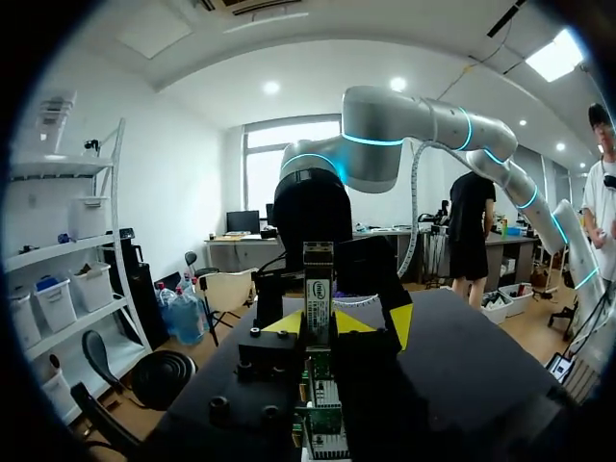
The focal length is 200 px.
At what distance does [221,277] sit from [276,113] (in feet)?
8.68

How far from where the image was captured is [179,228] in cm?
208.9

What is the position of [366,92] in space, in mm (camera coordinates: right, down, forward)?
(64, -187, 212)

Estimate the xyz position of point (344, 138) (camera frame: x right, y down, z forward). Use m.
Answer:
(0.040, -0.148, 0.281)

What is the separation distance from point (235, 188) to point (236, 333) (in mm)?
3241

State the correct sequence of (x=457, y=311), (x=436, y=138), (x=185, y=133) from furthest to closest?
(x=185, y=133) > (x=457, y=311) > (x=436, y=138)

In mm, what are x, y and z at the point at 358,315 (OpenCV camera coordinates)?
(114, 221, 525)

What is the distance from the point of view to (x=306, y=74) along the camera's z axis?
5.689ft

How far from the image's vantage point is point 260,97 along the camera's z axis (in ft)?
7.13

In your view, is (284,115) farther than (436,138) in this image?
Yes

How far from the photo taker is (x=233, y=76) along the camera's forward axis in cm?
158.1

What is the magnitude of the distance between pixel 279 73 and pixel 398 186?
2251 millimetres

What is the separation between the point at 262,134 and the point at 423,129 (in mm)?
3468

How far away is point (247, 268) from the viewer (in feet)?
10.14

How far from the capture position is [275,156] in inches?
124.72

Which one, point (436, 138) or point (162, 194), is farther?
point (162, 194)

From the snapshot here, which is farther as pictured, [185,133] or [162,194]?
[185,133]

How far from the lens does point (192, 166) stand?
2.28 m

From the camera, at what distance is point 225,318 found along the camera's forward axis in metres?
1.78

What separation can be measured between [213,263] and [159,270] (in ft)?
3.32

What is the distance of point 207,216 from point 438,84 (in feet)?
11.84

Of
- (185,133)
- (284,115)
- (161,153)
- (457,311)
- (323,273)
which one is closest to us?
(323,273)

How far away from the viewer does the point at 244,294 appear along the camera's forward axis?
1.38 m
